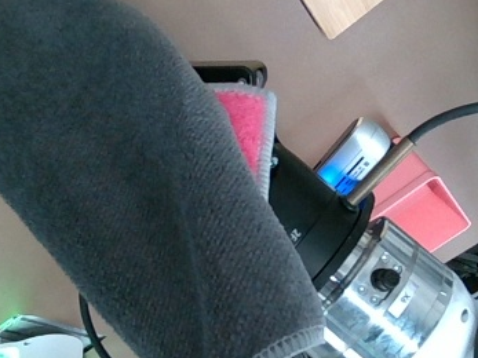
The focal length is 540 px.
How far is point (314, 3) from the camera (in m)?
0.60
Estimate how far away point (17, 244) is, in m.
0.72
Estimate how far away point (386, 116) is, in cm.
81.3
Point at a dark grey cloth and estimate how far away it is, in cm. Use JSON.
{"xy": [61, 91], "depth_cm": 19.9}
